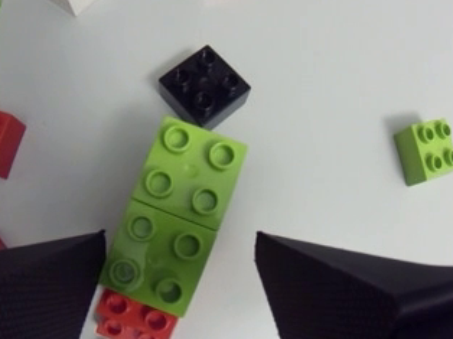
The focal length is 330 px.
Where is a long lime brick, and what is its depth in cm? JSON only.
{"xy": [192, 165], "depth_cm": 10.9}
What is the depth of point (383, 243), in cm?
14.8
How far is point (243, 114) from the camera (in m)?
0.166
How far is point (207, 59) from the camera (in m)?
0.151
